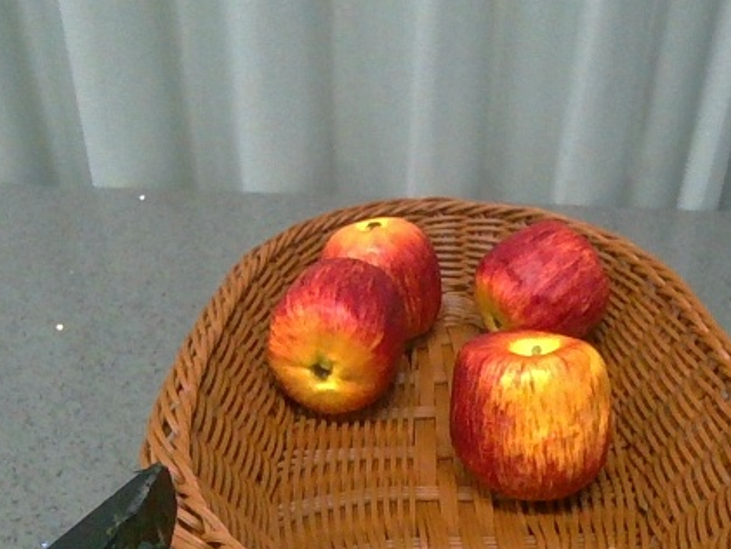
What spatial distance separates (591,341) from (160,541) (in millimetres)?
324

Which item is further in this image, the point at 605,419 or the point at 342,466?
the point at 342,466

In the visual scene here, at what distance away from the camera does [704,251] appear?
0.562 metres

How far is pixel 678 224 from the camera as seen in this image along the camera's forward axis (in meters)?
0.615

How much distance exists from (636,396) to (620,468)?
0.044m

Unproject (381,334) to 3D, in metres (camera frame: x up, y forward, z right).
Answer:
(-0.028, 0.317, 0.007)

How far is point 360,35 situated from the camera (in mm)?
651

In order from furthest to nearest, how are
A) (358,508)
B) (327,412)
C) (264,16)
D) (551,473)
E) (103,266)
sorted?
(264,16) → (103,266) → (327,412) → (358,508) → (551,473)

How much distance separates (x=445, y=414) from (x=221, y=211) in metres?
0.362

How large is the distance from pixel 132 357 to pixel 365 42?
1.244 feet

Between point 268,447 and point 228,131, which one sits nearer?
point 268,447

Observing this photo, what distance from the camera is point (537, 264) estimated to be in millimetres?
348

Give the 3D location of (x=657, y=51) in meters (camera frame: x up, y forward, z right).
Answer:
(0.201, 0.632, 0.264)

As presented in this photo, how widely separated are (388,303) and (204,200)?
378mm

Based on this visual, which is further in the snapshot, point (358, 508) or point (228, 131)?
point (228, 131)

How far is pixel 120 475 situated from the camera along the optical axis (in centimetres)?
32.0

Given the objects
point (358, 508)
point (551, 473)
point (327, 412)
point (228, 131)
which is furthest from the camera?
point (228, 131)

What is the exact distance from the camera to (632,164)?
0.676 meters

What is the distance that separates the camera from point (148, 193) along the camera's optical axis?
0.681 metres

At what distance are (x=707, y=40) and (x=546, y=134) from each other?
0.157 m

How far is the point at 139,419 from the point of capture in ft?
1.177

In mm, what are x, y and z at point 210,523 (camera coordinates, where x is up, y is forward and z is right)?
(-73, 200, -46)

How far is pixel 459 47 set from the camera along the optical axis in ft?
2.052
